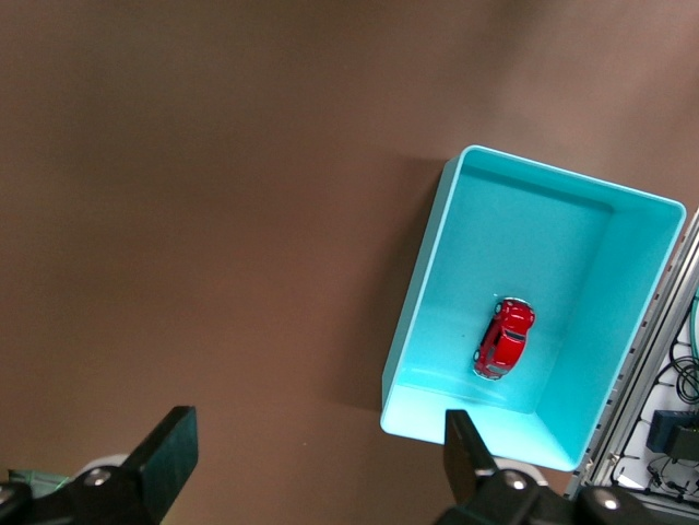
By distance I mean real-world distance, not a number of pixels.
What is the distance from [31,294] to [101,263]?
3.66 inches

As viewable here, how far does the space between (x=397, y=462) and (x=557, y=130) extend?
0.452 m

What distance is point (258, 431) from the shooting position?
0.537 metres

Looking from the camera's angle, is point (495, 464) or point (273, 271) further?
point (273, 271)

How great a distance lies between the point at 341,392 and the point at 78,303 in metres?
0.331

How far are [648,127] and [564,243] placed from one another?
0.156 metres

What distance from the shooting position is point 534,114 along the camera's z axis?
0.466 meters

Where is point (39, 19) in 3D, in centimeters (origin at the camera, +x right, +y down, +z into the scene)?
(-31.8, -24.9, 42.7)

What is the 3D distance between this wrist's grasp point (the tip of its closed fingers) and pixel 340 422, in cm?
40.1

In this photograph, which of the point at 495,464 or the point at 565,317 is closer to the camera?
the point at 495,464

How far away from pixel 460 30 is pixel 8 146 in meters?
0.501

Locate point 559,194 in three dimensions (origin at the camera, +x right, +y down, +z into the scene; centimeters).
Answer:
(23.5, -7.9, 47.6)

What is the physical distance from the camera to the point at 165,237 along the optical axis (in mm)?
482

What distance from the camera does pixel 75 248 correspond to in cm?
47.9

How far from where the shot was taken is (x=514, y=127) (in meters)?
0.469

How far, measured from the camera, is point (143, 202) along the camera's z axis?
18.59 inches

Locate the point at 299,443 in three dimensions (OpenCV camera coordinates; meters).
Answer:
(-0.068, 0.230, 0.542)

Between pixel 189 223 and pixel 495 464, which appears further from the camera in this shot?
pixel 189 223

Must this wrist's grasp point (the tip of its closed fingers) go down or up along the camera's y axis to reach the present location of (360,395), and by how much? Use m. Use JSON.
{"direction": "down", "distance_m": 0.105}

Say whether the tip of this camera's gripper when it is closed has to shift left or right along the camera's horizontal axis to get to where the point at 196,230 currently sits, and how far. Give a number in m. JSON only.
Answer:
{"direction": "left", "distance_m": 0.167}

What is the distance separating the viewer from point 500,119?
46.6cm

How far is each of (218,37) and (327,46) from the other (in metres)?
0.113

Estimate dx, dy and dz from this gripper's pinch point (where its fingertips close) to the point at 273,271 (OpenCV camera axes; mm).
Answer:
(-81, -51, 330)

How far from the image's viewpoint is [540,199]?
0.478m

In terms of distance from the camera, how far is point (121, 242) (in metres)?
0.480
